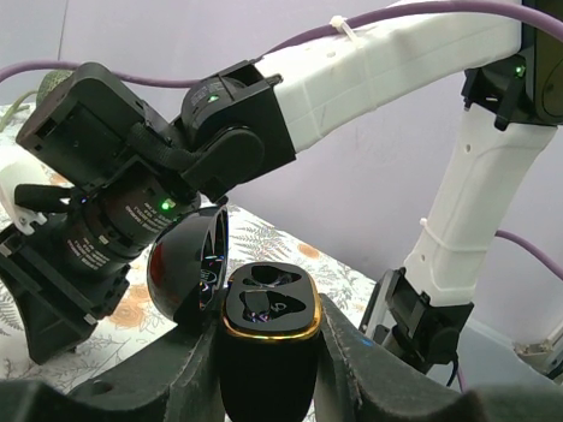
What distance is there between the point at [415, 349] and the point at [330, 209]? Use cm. 37.2 cm
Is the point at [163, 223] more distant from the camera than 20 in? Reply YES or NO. NO
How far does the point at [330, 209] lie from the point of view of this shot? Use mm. 831 mm
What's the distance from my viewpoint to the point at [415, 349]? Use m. 0.495 m
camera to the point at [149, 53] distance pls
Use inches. 33.9 in
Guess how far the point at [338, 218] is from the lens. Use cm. 83.1 cm
